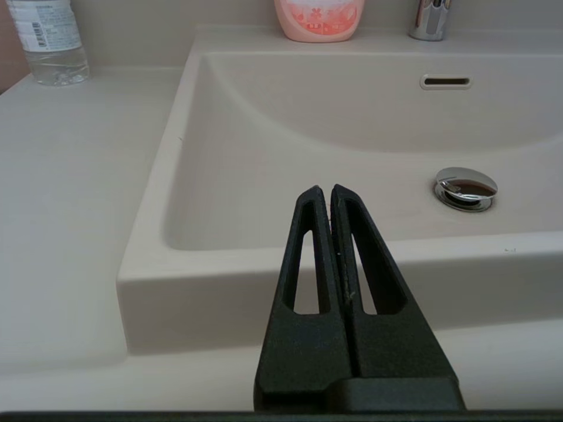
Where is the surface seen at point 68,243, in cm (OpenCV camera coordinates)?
(-14.4, 2.2, 26.0)

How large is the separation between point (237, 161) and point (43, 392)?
0.823ft

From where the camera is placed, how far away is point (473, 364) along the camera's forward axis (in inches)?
7.26

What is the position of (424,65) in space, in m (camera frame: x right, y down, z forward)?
(0.171, -0.173, 0.447)

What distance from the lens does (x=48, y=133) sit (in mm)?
376

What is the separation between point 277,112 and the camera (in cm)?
44.9

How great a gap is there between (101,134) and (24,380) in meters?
0.25

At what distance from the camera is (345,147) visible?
47.1cm

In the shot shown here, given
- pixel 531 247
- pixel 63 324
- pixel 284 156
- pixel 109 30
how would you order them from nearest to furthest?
pixel 531 247
pixel 63 324
pixel 284 156
pixel 109 30

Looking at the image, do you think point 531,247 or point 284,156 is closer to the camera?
point 531,247

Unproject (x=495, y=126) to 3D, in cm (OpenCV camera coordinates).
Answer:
(27.5, -10.9, 47.7)

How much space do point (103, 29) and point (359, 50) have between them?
32.8cm

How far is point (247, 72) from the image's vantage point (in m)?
0.43

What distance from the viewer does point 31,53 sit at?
0.44 meters

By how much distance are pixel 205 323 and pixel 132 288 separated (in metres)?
0.04

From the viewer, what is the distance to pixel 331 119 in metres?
0.46

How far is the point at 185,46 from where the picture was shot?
1.695 ft

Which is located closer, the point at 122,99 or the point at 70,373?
the point at 70,373

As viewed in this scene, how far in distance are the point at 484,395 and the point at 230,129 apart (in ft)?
1.05

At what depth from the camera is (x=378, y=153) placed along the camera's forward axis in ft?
1.56

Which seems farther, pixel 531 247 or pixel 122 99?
pixel 122 99

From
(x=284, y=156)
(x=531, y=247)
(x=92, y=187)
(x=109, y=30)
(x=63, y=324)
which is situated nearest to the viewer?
(x=531, y=247)

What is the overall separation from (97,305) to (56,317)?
0.02m
